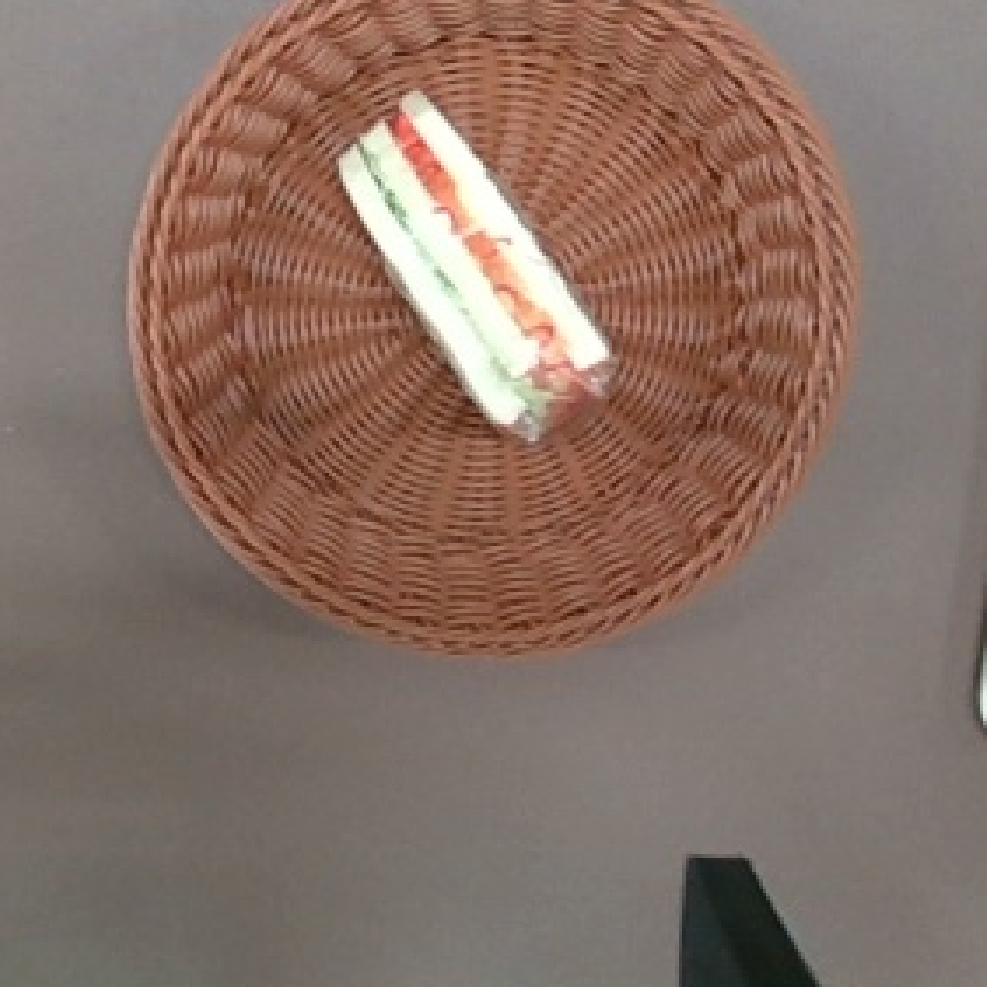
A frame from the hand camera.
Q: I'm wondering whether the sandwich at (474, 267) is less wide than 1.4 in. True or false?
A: false
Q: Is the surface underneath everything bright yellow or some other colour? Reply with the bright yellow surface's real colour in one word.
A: Gray
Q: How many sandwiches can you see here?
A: There is one sandwich.
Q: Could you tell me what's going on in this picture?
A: A wrapped sandwich with red and green fillings lies in a round, reddish-brown wicker basket on a plain gray surface, with a dark object poking in at the bottom edge.
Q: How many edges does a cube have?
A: A cube has twelve edges.
